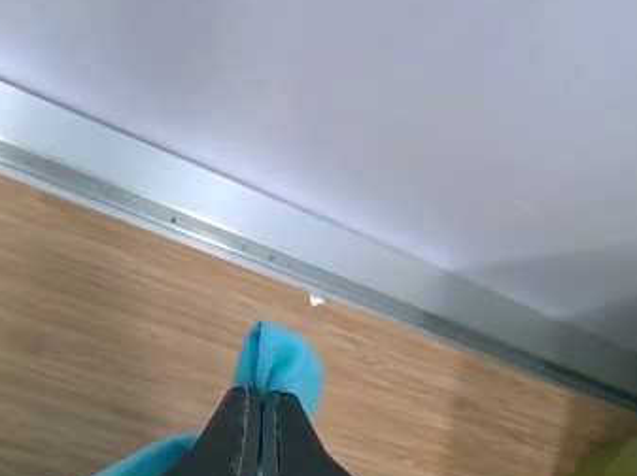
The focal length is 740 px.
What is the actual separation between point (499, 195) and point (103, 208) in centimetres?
14.3

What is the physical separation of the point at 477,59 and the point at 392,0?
1.19 inches

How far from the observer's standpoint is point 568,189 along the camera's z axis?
26.0 cm

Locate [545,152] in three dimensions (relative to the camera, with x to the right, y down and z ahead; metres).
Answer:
(0.071, -0.026, 0.242)

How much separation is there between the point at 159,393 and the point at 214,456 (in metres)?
0.155

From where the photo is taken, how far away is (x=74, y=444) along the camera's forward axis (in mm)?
232

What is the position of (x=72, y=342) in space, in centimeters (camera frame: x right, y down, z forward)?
(-8.2, 3.5, 24.0)

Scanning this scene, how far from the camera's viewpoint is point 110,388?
243mm

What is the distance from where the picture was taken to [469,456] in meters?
0.307

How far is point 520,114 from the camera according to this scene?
22.7 centimetres

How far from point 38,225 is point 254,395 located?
5.43 inches

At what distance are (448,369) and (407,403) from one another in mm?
27

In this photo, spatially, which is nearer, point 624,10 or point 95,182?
point 624,10

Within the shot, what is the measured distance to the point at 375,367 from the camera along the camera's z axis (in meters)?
0.296

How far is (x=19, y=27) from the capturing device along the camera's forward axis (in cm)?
23.8

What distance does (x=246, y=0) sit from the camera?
0.206 m

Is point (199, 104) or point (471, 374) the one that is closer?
point (199, 104)

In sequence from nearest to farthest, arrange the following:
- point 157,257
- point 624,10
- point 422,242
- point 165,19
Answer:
1. point 624,10
2. point 165,19
3. point 157,257
4. point 422,242

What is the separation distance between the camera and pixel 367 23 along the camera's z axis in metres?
0.204

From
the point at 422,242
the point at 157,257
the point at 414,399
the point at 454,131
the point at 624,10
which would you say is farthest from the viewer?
the point at 422,242

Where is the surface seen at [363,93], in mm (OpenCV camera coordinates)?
(13, -44, 234)

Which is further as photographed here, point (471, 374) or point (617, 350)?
point (617, 350)

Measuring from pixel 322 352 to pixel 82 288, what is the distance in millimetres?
94
